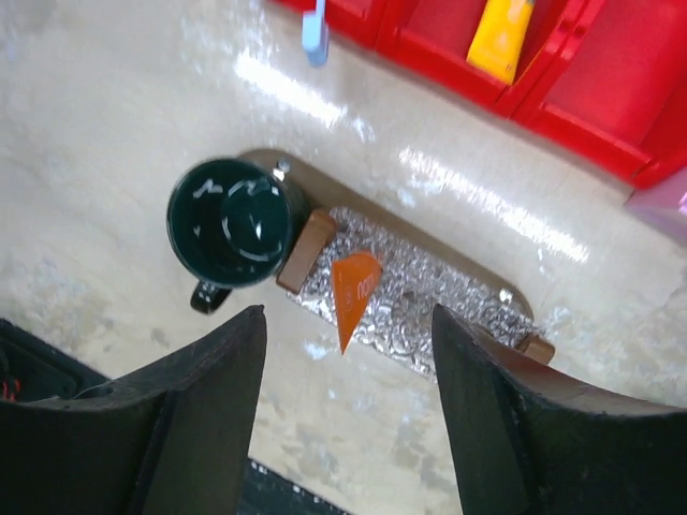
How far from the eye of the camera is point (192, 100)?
386 mm

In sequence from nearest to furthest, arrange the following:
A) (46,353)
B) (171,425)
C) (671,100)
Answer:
1. (171,425)
2. (671,100)
3. (46,353)

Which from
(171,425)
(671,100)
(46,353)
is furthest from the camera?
(46,353)

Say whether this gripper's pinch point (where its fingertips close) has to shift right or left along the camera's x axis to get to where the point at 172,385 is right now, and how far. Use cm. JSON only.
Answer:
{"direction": "left", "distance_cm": 3.2}

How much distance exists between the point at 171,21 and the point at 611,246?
440mm

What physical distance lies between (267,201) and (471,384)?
0.287 meters

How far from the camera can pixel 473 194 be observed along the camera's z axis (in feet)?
1.222

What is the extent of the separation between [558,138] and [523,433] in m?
0.318

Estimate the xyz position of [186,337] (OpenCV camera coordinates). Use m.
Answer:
(-0.167, 0.074, 0.425)

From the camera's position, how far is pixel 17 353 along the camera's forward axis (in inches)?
17.22

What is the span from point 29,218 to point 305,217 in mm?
312

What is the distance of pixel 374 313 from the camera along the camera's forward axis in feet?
0.995

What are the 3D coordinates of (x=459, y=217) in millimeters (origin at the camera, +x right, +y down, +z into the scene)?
(96, -42, 377)

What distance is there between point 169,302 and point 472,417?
0.387m

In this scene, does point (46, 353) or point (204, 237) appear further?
point (46, 353)

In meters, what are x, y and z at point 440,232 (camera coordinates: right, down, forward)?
(0.080, -0.029, 0.380)

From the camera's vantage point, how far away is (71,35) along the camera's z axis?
15.27 inches

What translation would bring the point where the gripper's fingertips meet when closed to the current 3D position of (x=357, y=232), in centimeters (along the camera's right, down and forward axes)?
(0.6, -4.0, 14.4)

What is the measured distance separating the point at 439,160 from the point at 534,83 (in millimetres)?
97

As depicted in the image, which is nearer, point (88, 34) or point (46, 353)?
point (88, 34)

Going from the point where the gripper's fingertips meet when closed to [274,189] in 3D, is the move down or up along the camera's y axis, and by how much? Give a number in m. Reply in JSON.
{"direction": "up", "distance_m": 0.079}

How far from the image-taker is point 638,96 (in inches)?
13.48

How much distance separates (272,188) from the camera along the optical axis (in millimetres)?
348

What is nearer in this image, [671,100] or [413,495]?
[671,100]

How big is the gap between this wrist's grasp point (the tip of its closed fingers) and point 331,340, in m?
0.266

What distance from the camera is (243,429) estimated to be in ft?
0.369

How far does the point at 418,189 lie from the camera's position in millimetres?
377
